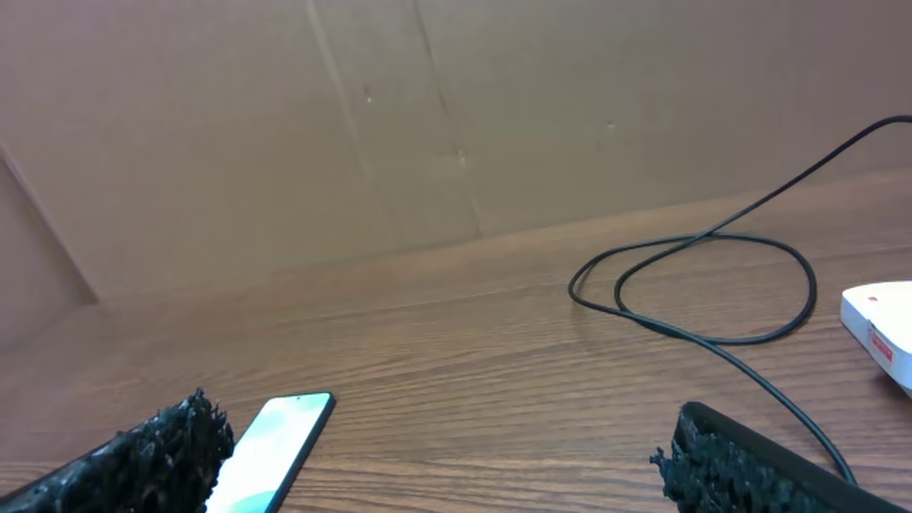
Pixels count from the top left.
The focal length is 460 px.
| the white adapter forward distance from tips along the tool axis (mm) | 190 |
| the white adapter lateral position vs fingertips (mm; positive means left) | -277 |
